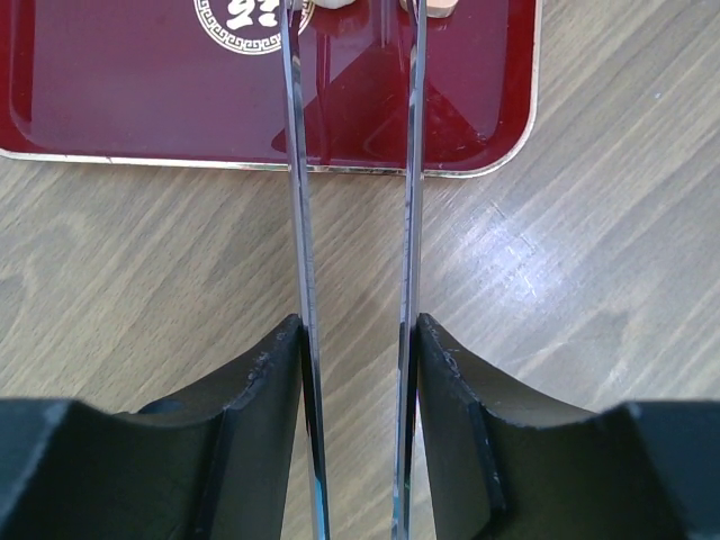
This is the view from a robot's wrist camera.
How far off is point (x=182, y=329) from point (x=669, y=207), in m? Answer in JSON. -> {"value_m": 0.224}
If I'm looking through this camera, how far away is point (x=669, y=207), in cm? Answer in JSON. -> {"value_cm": 19.1}
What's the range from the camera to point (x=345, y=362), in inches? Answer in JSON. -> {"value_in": 7.8}
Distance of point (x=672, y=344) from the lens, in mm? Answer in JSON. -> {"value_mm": 193}
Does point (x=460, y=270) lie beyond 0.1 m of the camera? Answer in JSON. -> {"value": true}
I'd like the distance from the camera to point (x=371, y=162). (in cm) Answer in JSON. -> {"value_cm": 19.1}
